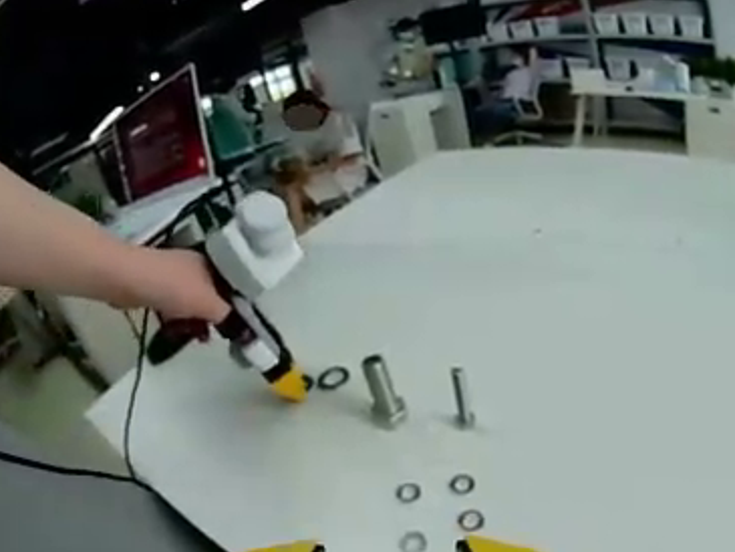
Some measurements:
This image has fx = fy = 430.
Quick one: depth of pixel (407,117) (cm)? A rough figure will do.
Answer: 357 centimeters or so.
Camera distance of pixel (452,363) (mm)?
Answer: That's 410 millimeters.
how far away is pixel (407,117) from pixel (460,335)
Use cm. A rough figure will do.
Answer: Somewhere around 345 centimeters.
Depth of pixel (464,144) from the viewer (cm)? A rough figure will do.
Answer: It's 399 centimeters away.
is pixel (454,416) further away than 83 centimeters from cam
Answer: no
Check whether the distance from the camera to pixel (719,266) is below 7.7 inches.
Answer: no
